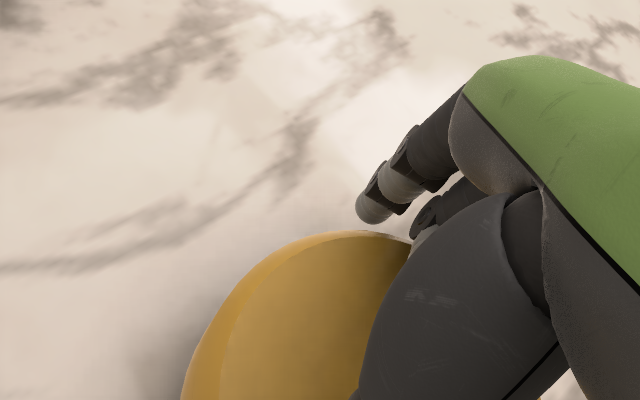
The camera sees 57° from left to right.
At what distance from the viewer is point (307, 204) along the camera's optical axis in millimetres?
246

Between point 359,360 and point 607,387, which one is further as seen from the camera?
point 359,360

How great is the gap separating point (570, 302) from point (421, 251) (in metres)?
0.03

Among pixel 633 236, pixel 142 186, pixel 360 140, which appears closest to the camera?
pixel 633 236

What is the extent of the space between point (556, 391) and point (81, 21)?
0.25 meters

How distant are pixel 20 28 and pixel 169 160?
8.2 centimetres

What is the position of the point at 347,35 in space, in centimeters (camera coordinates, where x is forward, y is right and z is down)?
(30.3, 1.4, -8.5)

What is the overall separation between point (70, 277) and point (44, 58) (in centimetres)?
9.4

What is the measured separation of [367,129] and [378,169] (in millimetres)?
74

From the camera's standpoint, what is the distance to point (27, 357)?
183 millimetres

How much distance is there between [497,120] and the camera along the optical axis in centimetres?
10.9

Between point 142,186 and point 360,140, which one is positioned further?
point 360,140

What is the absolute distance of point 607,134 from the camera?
0.08 m

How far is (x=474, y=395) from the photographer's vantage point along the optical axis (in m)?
0.09

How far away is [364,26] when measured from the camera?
0.31 metres

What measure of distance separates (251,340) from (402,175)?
6.9cm

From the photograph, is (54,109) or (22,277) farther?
(54,109)

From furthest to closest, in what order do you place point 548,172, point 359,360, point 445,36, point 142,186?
point 445,36 > point 142,186 > point 359,360 > point 548,172

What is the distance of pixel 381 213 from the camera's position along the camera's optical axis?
8.21 inches

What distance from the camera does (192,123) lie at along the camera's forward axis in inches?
9.65

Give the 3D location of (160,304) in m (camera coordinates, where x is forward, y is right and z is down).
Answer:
(0.205, -0.056, 0.036)

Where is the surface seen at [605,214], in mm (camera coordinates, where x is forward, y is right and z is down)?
(70, 34, 2)

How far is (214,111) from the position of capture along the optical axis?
0.25 metres
